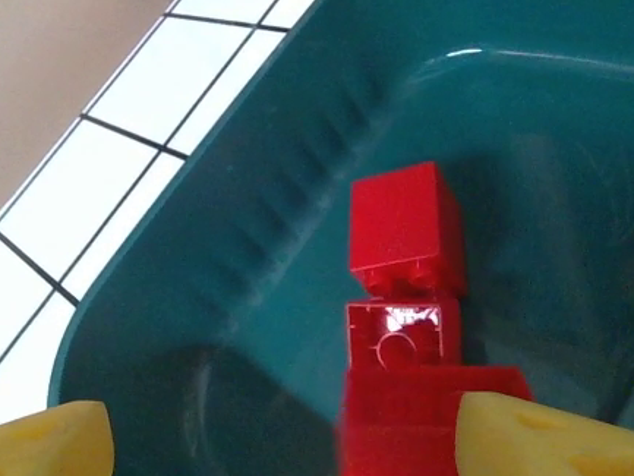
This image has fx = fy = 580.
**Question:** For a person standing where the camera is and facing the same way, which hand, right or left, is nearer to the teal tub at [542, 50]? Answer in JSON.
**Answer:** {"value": "right"}

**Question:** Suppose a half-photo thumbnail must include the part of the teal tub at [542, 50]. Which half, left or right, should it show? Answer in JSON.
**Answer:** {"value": "right"}

